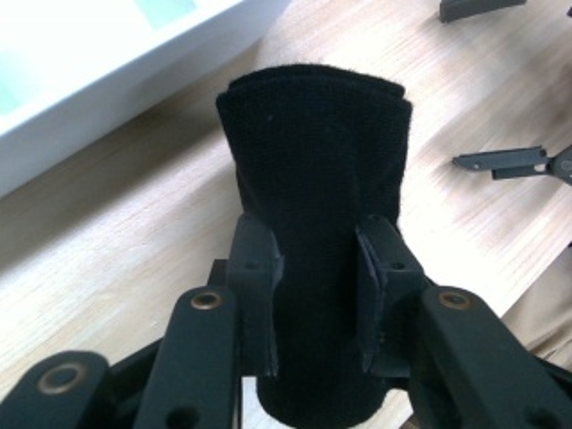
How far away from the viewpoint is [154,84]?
0.12m

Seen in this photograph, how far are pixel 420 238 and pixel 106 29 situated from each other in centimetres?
17.9

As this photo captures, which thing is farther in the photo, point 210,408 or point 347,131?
point 347,131

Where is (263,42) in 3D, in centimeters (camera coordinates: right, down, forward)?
(-1.0, -8.0, 18.0)

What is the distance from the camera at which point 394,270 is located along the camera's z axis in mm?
75

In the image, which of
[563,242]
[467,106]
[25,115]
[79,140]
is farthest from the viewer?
[563,242]

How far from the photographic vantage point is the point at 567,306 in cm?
34.6

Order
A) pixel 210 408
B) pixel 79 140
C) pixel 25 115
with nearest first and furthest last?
pixel 210 408
pixel 25 115
pixel 79 140

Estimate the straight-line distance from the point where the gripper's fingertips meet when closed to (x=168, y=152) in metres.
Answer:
0.08

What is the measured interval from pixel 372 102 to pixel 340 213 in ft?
0.08

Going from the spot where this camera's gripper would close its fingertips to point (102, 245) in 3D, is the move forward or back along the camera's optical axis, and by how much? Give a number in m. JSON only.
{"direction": "forward", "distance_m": 0.041}

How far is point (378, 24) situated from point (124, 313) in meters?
0.19

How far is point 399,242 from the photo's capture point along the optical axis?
0.284 ft

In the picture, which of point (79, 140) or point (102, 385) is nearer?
point (102, 385)

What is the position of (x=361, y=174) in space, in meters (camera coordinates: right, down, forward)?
(0.018, -0.009, 0.092)

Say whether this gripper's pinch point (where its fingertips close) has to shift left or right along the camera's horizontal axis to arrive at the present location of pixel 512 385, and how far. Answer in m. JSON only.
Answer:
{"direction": "right", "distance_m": 0.024}

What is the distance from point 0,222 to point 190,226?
71mm

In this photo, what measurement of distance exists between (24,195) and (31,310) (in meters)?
0.04

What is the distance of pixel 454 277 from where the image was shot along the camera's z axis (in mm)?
220

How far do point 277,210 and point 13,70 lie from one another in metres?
0.12

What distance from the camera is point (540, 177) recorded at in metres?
0.24

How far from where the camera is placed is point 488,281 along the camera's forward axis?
0.23m

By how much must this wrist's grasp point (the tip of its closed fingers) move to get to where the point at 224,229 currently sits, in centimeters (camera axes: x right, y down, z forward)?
(-3.3, -0.1, 5.9)

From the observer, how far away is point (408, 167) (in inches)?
8.21

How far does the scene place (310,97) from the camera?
0.262ft

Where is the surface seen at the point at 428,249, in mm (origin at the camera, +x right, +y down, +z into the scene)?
(77, 19, 213)

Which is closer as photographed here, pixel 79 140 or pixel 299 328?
pixel 299 328
